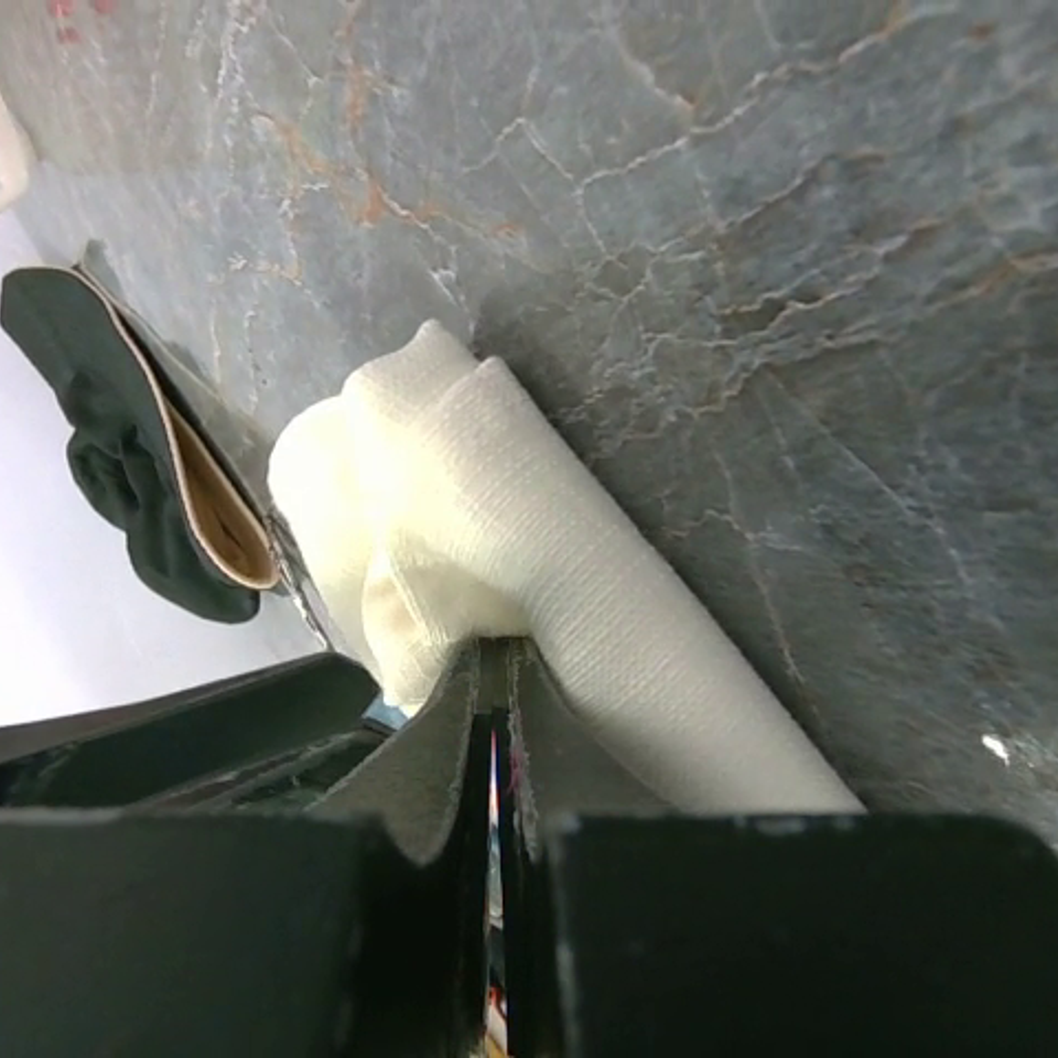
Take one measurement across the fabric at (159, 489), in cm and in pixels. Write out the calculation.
True size ≈ 22.2 cm
Edge pixels: (15, 272), (244, 617)
Apparent size = sqrt((244 - 15)^2 + (617 - 272)^2) = 414 px
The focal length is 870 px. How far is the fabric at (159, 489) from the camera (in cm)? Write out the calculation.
Distance from the camera = focal length * true size / apparent size = 870 * 22.2 / 414 = 46.7 cm
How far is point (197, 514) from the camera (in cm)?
35.8
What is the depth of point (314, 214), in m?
0.156
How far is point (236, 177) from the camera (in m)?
0.178
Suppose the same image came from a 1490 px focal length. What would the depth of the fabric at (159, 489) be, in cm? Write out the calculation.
Distance from the camera = focal length * true size / apparent size = 1490 * 22.2 / 414 = 79.9 cm
